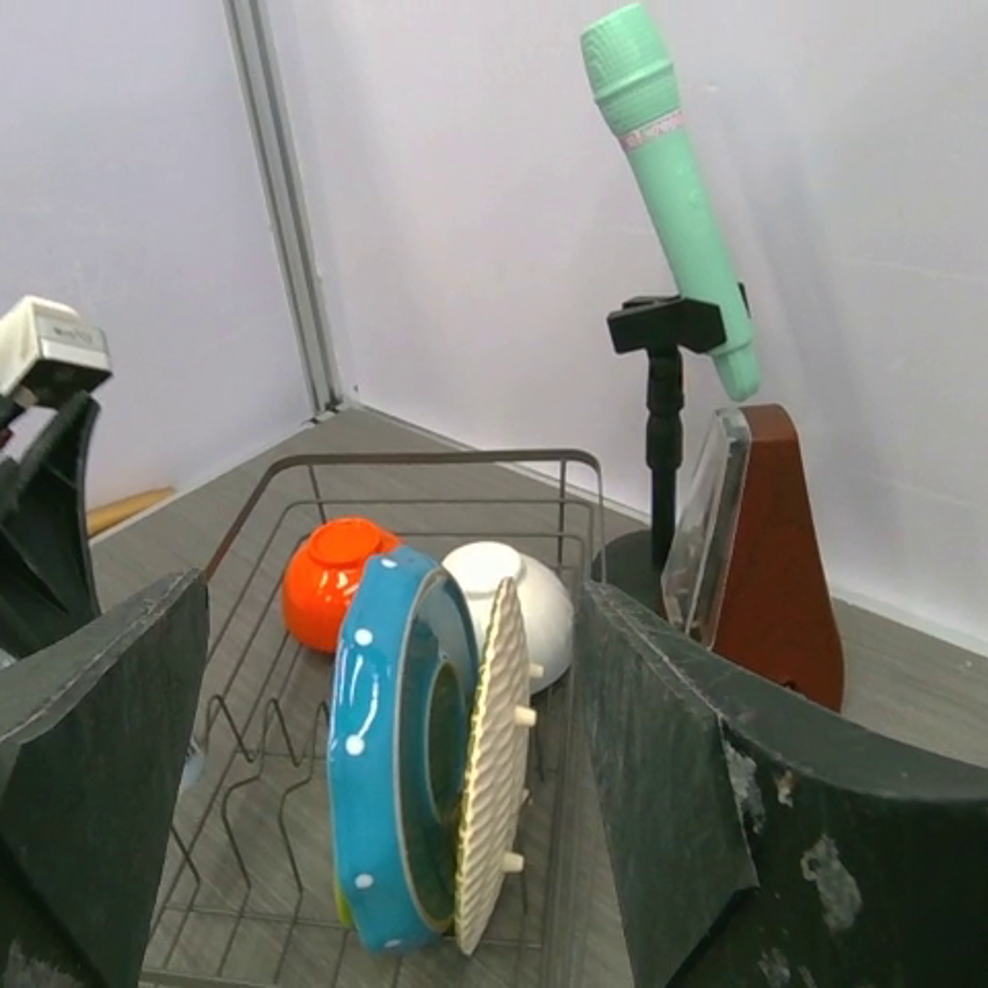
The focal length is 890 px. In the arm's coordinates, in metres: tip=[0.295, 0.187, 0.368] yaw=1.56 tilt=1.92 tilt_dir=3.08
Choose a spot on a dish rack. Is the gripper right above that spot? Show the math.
Dish rack: pixel (248, 927)
Going straight down, the gripper lands: below the picture
Offset right in the picture: about -0.128 m
Offset up in the picture: about 0.181 m
Picture right, in the arm's axes = (cos(yaw), sin(yaw)) = (cos(1.56), sin(1.56)) = (0.011, 1.000)
Picture up, in the arm's axes = (-sin(yaw), cos(yaw)) = (-1.000, 0.011)
Move = offset right * picture right + offset up * picture up = -0.128 * (0.011, 1.000) + 0.181 * (-1.000, 0.011) = (-0.182, -0.126) m
Goal = tip + move = (0.295, 0.187) + (-0.182, -0.126) = (0.113, 0.061) m
Distance to move = sqrt((-0.182)^2 + (-0.126)^2) = 0.221 m
Lined up (within 0.02 m)? 0.221 >= 0.02, so no
